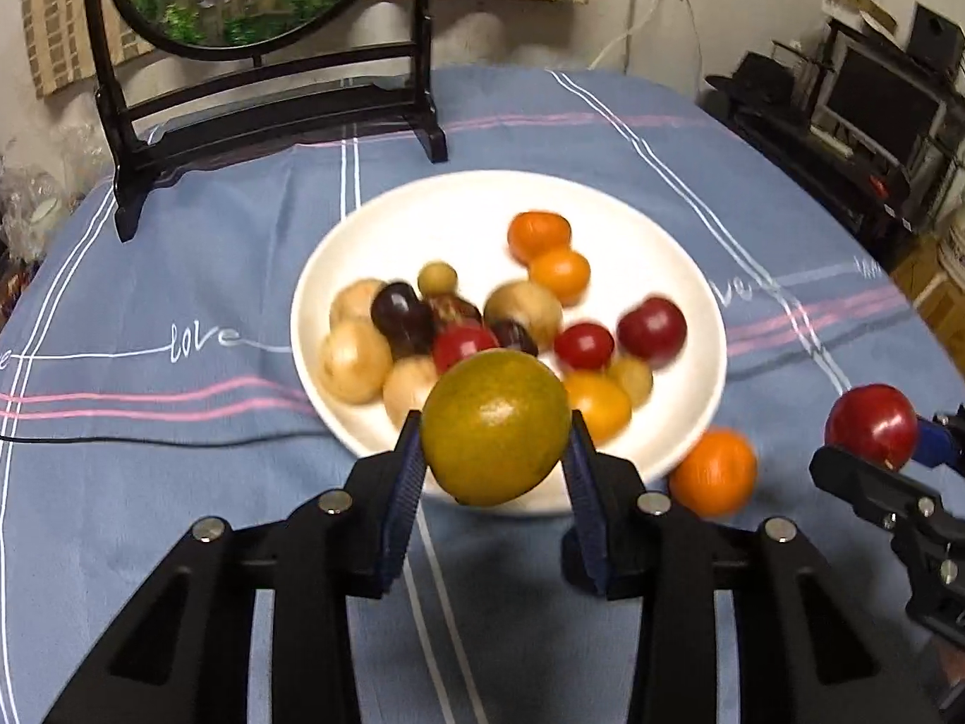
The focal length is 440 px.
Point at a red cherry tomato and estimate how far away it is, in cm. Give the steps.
Position in the image: (584, 344)
Edge pixels: (554, 346), (614, 346)
Size in the image = 614 − 554 = 60 px
Real size ≈ 3.3 cm
Distance = focal length × real size / size in the image = 440 × 3.3 / 60 = 24.2 cm
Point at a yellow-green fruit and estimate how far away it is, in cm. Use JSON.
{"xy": [498, 415], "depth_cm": 9.5}
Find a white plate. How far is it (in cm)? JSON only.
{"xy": [447, 217], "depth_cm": 31.4}
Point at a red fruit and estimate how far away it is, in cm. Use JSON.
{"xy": [651, 332], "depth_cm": 22.4}
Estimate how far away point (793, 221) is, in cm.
37.8
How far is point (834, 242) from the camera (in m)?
0.36
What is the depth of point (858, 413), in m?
0.11
